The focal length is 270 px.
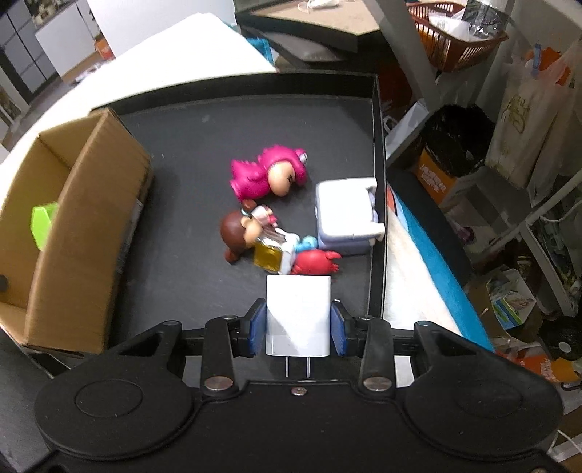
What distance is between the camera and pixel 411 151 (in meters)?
0.599

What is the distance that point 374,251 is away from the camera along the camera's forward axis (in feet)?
0.671

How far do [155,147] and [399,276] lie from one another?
0.297 metres

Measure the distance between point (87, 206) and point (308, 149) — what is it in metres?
0.204

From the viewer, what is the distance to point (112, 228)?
192 millimetres

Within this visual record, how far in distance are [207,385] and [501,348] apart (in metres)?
0.615

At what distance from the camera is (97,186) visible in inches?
6.71

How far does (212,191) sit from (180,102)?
0.525ft

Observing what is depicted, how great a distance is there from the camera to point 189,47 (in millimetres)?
397

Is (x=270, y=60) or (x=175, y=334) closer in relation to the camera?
(x=175, y=334)

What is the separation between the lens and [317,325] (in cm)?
13.0

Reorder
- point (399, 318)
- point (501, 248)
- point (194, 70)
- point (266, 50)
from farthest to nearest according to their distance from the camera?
point (501, 248) → point (266, 50) → point (194, 70) → point (399, 318)

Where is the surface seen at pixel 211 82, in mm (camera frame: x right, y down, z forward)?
(-103, -187, 268)

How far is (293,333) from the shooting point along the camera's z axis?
13.0 centimetres

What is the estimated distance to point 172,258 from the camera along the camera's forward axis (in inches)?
8.86

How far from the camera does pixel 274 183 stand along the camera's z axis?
211mm

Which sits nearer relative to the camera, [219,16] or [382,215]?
[382,215]

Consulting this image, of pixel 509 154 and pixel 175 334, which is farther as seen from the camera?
pixel 509 154

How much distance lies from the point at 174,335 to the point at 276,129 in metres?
0.236

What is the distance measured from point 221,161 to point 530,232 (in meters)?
0.548

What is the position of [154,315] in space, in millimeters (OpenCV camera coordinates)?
(-128, 66, 207)

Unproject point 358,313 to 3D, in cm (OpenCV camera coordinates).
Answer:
(4.4, 5.5, 19.4)

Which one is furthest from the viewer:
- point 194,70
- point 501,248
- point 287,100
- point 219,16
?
point 219,16
